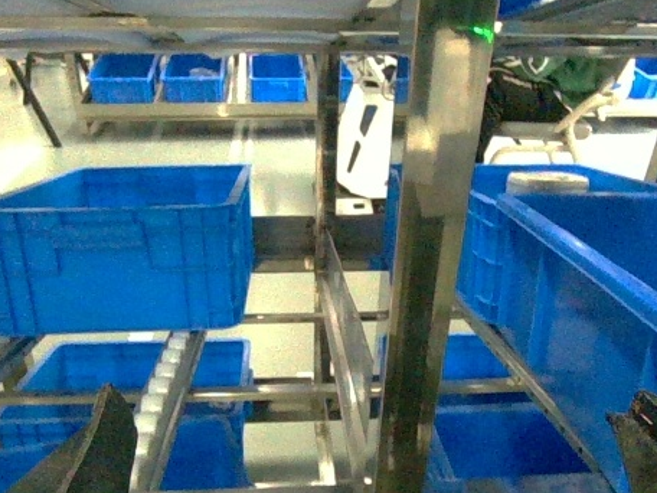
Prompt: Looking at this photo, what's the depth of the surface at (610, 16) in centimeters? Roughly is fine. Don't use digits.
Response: Fifty-two centimetres

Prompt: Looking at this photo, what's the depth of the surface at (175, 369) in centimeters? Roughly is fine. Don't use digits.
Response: Sixty-six centimetres

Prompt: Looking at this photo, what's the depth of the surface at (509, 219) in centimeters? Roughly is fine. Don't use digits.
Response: Sixty-eight centimetres

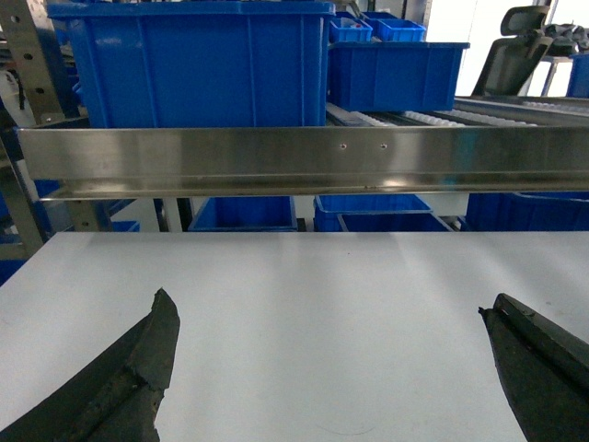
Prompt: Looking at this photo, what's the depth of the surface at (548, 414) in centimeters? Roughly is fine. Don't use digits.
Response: Eight centimetres

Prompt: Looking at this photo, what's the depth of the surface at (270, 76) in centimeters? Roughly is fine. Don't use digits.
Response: Forty-nine centimetres

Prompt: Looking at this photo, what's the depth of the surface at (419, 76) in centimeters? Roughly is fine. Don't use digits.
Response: Ninety-eight centimetres

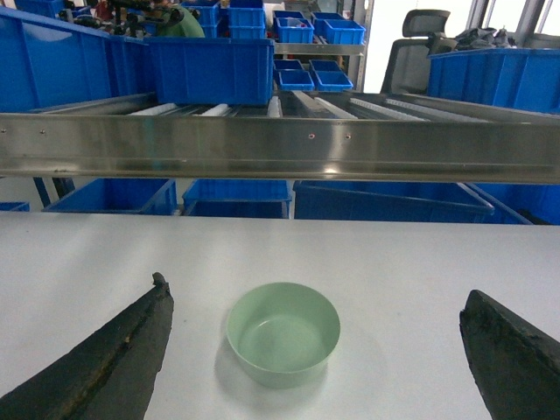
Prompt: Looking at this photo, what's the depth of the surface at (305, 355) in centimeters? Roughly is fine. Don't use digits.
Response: Thirty-eight centimetres

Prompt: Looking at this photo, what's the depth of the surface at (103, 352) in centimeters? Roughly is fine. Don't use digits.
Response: Seven centimetres

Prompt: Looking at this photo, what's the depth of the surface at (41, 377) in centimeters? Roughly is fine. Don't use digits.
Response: Six centimetres

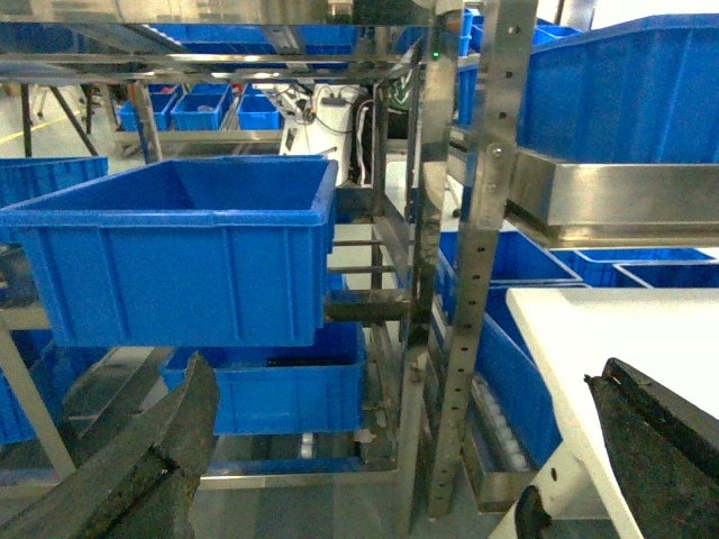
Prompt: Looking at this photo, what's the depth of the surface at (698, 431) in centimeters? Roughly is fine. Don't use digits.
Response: Eight centimetres

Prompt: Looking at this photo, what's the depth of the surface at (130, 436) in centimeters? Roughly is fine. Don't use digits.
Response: Eight centimetres

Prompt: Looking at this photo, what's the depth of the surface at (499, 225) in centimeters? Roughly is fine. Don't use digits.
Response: Sixty-nine centimetres

